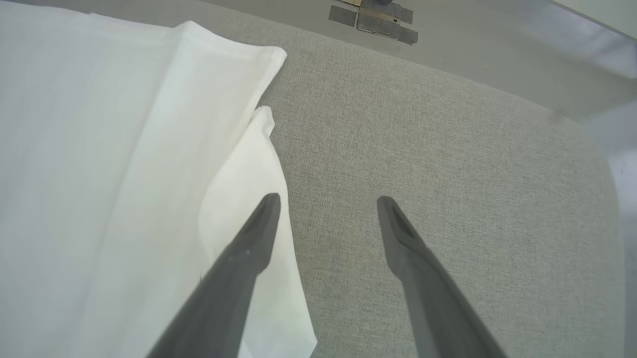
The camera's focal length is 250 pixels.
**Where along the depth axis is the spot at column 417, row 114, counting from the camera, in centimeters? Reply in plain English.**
In camera coordinates, the spot at column 417, row 114 has a depth of 21.4 cm.

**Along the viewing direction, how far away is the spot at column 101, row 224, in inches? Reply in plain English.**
The spot at column 101, row 224 sits 6.1 in from the camera.

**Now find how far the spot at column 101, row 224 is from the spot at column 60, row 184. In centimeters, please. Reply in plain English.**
The real-world distance between the spot at column 60, row 184 and the spot at column 101, row 224 is approximately 4.0 cm.

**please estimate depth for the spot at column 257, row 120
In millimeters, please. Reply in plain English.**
Looking through the camera, the spot at column 257, row 120 is about 181 mm away.

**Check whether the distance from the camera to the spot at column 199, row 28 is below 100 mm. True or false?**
false

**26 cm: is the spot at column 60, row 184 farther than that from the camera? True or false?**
false

